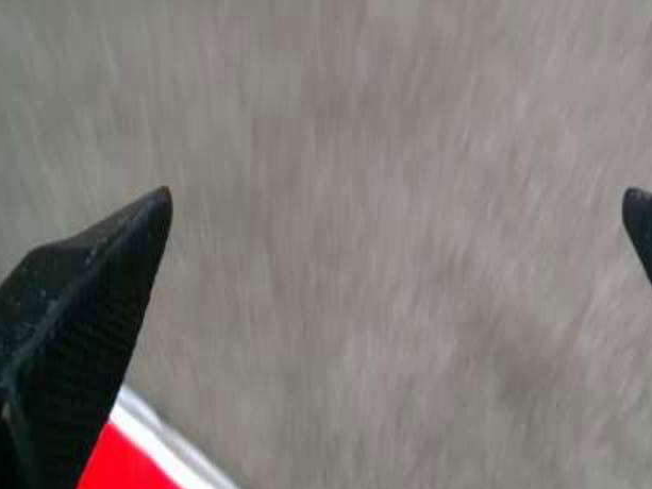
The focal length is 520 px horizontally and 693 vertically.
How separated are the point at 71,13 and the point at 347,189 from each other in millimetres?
143

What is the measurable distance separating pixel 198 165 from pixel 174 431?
0.09m

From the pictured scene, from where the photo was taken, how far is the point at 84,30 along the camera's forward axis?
241mm

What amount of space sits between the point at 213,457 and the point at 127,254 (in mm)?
151

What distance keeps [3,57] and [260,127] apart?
0.388 feet

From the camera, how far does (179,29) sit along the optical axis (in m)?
0.24

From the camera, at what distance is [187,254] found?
237 mm

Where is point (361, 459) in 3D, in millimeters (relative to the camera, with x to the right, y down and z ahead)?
(16, 72, 235)

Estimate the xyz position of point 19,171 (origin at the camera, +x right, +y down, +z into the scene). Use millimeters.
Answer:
(-136, -25, 234)

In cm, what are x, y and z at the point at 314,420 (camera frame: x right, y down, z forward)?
(-0.5, 5.8, 23.5)

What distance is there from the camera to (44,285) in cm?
8.4

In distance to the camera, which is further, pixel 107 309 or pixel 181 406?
pixel 181 406

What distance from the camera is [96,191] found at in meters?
0.24

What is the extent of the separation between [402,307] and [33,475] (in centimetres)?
18.3

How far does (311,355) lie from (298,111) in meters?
0.09

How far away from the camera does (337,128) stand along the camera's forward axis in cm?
24.5

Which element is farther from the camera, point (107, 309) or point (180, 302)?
point (180, 302)

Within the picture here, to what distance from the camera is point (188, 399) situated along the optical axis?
0.23 m

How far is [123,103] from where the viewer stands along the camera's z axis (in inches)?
9.44

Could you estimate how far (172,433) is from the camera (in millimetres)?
232

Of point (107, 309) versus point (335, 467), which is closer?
point (107, 309)
